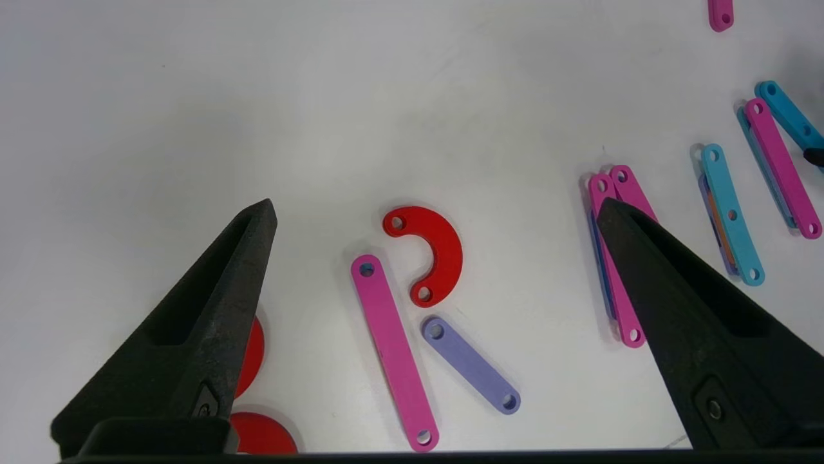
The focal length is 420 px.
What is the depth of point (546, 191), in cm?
30.8
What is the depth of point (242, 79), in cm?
26.8
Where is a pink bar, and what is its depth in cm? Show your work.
Pixel: (384, 324)
Edge pixels: (379, 358), (409, 348)
Apparent size = √((409 − 379)² + (358 − 348)²) = 32 px
Physical size ≈ 2.0 cm
Distance = focal length × physical size / apparent size = 420 × 2.0 / 32 = 26.2 cm
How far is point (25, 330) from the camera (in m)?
0.230
